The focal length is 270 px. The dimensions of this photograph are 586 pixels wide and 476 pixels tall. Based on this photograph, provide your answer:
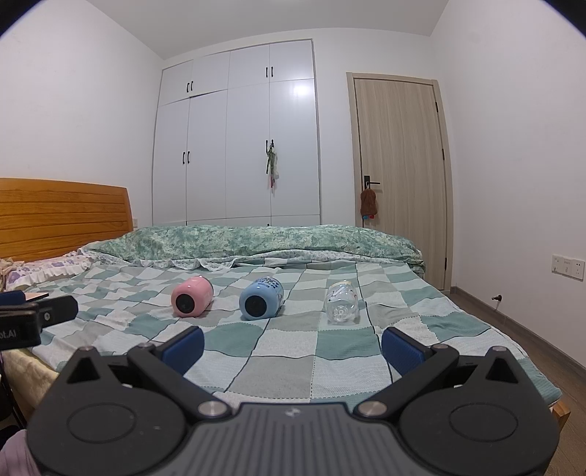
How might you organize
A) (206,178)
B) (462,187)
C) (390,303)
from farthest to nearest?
(206,178) > (462,187) > (390,303)

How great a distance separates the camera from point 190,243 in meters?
1.36

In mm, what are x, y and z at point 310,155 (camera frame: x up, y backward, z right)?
(951, -2259, 127)

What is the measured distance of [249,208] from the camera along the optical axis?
238.9 centimetres

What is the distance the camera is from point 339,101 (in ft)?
7.04

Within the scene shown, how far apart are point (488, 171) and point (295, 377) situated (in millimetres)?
2049

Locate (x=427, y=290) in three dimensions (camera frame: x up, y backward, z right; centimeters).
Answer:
(-6.8, -62.3, 33.0)

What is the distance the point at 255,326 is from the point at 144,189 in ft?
8.29

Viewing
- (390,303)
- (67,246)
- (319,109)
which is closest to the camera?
(390,303)

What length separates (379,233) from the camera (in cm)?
127.4

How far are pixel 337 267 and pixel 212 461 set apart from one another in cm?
105.1

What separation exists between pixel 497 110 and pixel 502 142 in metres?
0.24

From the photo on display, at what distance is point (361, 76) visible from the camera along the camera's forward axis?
2075mm

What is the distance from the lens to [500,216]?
1474 millimetres

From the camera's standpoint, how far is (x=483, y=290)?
5.697ft

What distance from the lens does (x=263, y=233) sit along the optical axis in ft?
4.19

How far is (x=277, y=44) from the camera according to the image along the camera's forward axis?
82.96 inches

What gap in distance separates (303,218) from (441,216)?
1.26m

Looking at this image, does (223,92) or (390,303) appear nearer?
(390,303)

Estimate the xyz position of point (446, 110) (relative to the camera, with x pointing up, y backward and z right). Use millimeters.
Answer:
(1477, -2011, 1446)

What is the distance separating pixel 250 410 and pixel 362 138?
2.48m

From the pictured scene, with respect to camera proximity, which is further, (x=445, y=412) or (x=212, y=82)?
(x=212, y=82)

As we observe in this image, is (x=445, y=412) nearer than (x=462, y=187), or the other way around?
(x=445, y=412)
